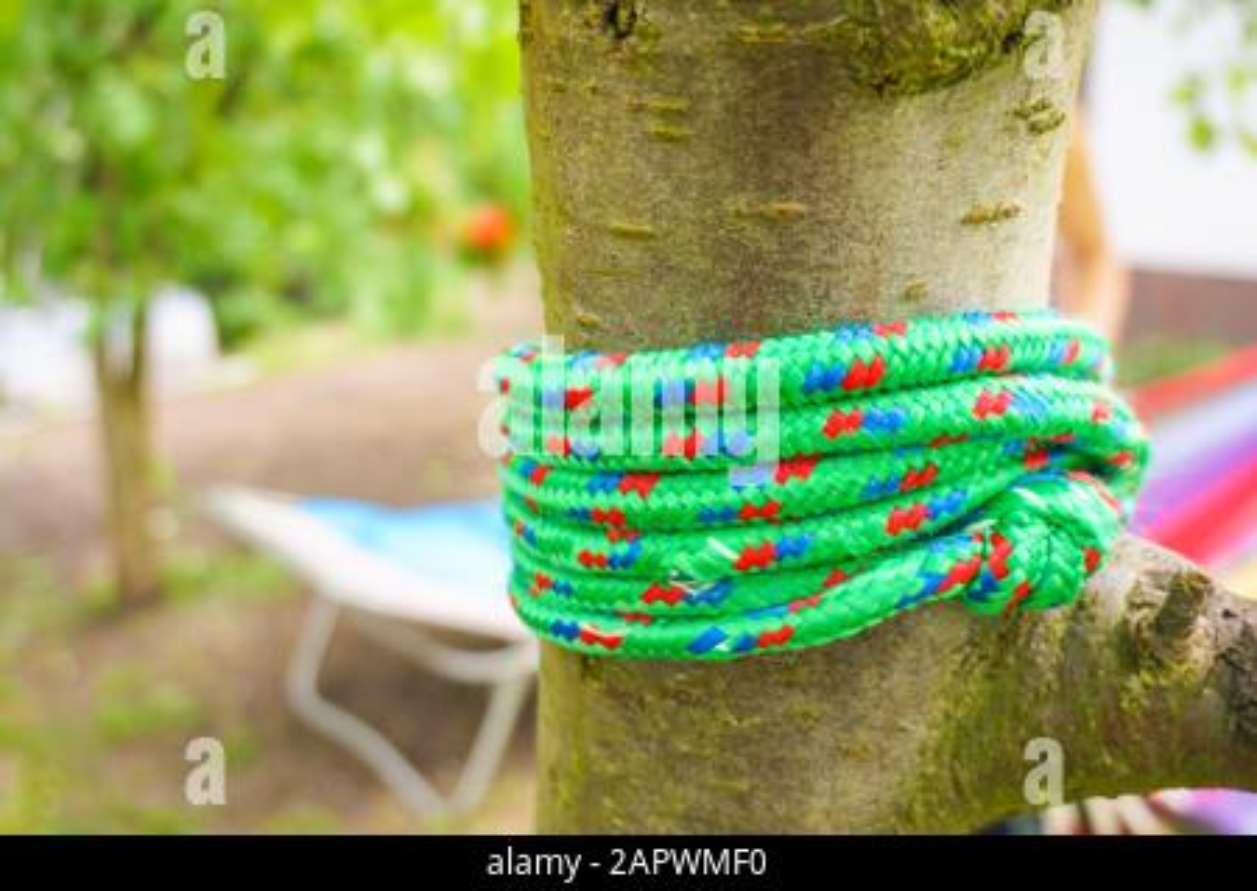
How much farther pixel x=71, y=682 is than pixel x=682, y=573 from the camera: 1.94 m.
The 3D distance between pixel x=615, y=294 and pixel x=948, y=417 comes to 0.31 m.
From the lens, the lounger metal leg at x=344, y=719 is about 3.59 m away.
The distance between the lens and pixel x=948, y=417 is 1.78 m.
Pixel x=615, y=294 lies at roughly 1.78 m from the camera.
